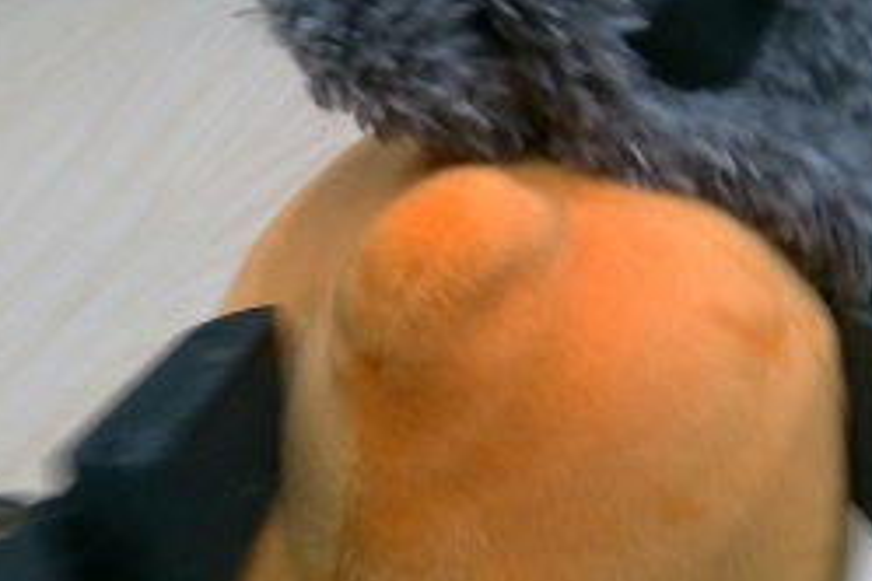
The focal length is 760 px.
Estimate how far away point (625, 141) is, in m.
0.086
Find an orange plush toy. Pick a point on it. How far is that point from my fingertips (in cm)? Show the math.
Where the fingertips would meet: at (554, 352), depth ~ 11.4 cm
Orange plush toy: at (555, 474), depth ~ 7.1 cm
Forward = object depth - fingertip depth = 7.1 - 11.4 = -4.3 cm
Right of the fingertips ~ -0.4 cm
Down from the fingertips ~ 0.9 cm
Straight-line distance = sqrt(forward**2 + right**2 + down**2) = sqrt((-4.3)**2 + (-0.4)**2 + 0.9**2) = 4.4 cm
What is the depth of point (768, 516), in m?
0.075
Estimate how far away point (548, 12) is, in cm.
7.9
